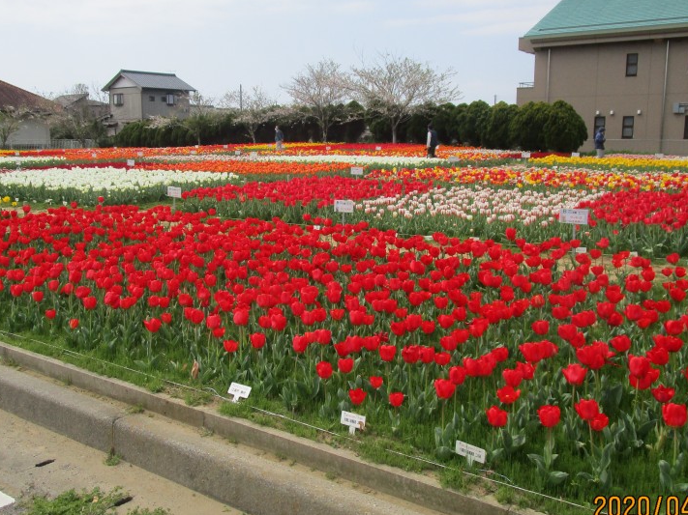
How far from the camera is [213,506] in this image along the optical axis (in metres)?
3.56

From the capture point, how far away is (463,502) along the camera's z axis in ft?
9.91

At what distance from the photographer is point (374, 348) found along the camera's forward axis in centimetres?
390

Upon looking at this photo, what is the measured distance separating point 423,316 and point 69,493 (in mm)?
2515

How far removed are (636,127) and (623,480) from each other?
37389mm

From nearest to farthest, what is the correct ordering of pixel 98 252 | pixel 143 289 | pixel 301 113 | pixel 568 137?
pixel 143 289 → pixel 98 252 → pixel 568 137 → pixel 301 113

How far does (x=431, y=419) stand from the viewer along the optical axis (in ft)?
12.0

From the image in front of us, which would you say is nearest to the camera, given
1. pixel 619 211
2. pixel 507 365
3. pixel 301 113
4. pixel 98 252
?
pixel 507 365

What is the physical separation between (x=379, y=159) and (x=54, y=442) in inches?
788

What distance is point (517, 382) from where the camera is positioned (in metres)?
3.29

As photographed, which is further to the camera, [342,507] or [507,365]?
[507,365]

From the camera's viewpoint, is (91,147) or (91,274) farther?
(91,147)

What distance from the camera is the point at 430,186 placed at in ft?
43.4

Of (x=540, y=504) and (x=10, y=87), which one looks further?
(x=10, y=87)

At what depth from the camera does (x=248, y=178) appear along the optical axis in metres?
16.7

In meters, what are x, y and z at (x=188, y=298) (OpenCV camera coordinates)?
(-1.18, 0.31, 5.11)

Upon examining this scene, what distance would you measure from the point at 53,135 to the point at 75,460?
53558 mm

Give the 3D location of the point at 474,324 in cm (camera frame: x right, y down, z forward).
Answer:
(75, 38, 393)

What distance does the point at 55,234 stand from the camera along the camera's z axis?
7872mm

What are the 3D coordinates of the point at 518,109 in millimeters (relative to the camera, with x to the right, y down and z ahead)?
(7817, -6665, 30756)

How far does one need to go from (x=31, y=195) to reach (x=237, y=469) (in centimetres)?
1194

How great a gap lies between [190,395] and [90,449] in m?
0.73

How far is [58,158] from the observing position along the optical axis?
28289 millimetres
